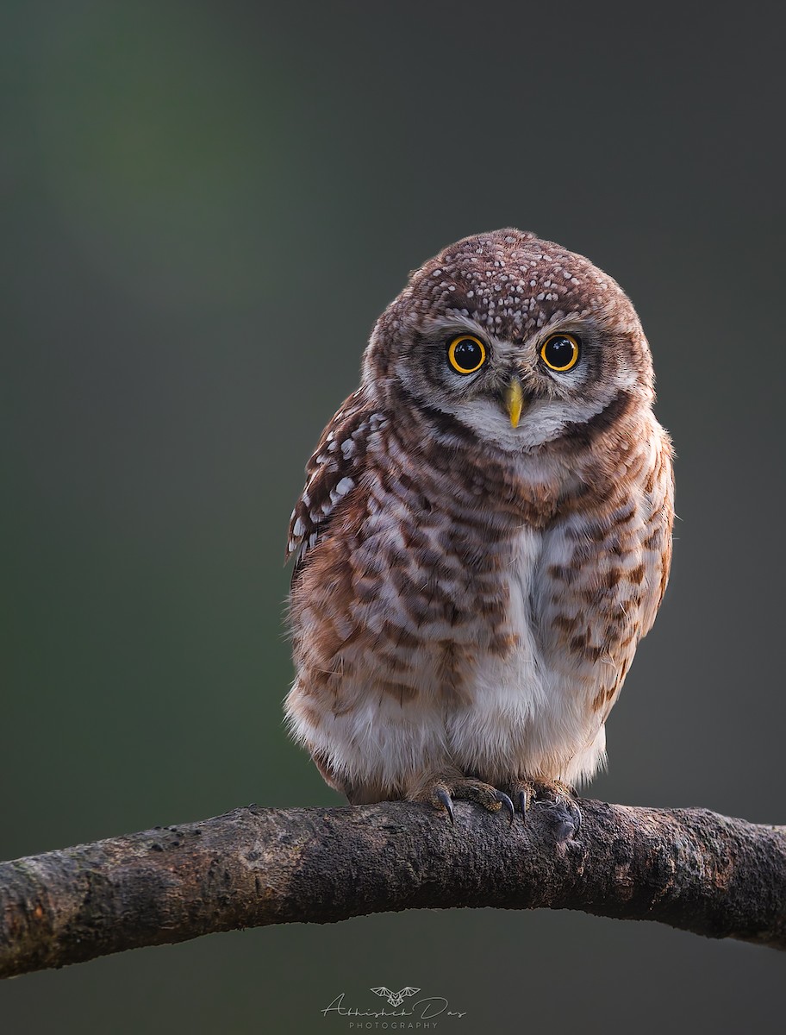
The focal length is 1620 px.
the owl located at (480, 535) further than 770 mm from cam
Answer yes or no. No.
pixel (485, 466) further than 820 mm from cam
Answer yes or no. No.
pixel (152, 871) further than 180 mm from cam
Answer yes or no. Yes.
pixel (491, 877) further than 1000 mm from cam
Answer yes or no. No.
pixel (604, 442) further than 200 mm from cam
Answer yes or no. Yes.
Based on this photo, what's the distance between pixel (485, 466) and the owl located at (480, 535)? 2.1 cm.
